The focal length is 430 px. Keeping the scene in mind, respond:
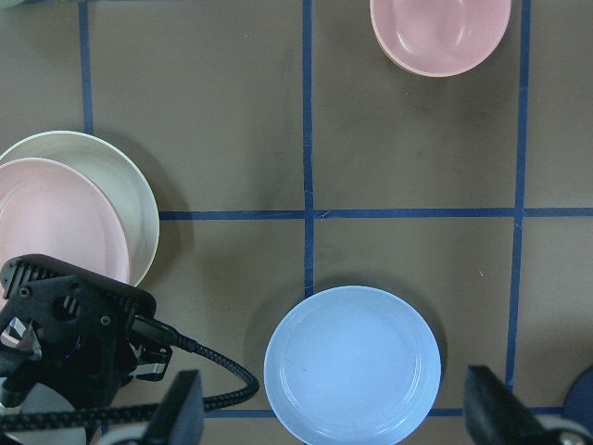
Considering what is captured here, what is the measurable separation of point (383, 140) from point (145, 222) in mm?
283

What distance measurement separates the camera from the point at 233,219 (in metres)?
0.492

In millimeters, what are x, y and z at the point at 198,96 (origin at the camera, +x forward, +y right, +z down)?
(478, -115, -137)

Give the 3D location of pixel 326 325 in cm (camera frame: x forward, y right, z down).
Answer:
(50.3, 2.9, 12.5)

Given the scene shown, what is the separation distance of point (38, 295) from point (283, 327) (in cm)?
29.5

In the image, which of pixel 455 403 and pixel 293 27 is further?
pixel 455 403

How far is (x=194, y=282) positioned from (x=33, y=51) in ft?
1.028

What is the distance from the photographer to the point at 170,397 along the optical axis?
125 millimetres

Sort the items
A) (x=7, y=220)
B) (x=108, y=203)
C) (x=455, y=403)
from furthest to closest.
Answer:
(x=455, y=403), (x=7, y=220), (x=108, y=203)

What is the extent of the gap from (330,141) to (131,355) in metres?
0.301

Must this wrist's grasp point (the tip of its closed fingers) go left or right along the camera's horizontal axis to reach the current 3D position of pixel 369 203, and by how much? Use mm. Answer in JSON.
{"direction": "right", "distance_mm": 66}

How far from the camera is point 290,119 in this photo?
48.1 centimetres

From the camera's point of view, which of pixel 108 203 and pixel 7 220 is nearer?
pixel 108 203

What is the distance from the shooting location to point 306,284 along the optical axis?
1.647 feet

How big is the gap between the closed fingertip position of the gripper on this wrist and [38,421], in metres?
0.163

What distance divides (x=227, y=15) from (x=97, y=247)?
0.299 metres

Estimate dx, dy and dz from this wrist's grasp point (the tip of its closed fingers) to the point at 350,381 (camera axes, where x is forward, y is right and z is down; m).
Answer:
(0.352, 0.047, 0.133)

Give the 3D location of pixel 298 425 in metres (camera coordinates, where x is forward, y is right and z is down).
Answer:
(0.507, -0.004, 0.244)

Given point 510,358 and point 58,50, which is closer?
point 58,50

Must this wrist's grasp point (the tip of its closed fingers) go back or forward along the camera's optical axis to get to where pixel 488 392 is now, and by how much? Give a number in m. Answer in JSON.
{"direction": "back", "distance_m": 0.031}

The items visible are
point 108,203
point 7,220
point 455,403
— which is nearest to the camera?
point 108,203

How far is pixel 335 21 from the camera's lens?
1.539 feet

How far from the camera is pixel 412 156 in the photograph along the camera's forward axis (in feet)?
1.591

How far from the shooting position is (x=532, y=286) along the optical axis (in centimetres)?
50.1

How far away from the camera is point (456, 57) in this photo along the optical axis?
1.484 ft

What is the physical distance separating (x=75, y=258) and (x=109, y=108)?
0.573 ft

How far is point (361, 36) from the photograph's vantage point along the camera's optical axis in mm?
471
